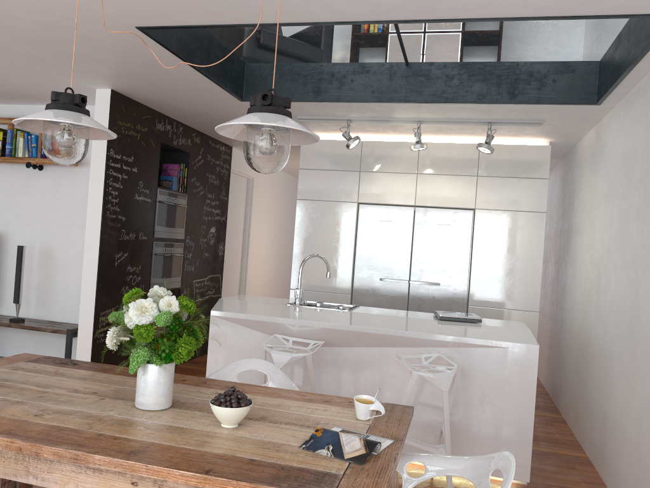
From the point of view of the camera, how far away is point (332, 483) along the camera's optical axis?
4.95 ft

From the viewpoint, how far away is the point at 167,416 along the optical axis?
1.96 meters

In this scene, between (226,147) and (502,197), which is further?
(226,147)

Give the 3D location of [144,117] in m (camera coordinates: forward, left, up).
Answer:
(5.03, 1.61, 1.13)

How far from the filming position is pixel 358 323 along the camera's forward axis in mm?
3717

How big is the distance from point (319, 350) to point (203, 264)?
9.73ft

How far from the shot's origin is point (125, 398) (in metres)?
2.14

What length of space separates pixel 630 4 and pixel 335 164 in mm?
3437

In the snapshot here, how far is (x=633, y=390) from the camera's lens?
3137 mm

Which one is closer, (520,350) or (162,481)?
(162,481)

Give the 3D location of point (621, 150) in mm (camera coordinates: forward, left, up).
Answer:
(3748, -1972, 623)

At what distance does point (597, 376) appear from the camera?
12.9 ft

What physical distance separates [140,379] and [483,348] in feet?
7.12

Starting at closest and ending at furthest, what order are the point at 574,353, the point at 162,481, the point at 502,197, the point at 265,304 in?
the point at 162,481
the point at 265,304
the point at 574,353
the point at 502,197

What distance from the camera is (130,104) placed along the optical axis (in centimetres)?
481

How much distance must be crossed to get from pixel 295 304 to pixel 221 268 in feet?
9.31

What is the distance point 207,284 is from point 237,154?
1735 mm

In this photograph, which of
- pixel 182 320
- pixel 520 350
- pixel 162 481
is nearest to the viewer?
pixel 162 481

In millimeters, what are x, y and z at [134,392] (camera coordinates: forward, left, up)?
(2230, 753, -587)

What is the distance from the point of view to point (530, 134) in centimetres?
506

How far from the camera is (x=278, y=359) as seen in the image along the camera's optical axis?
11.3ft

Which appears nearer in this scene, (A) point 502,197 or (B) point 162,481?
(B) point 162,481

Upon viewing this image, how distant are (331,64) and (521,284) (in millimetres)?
2633
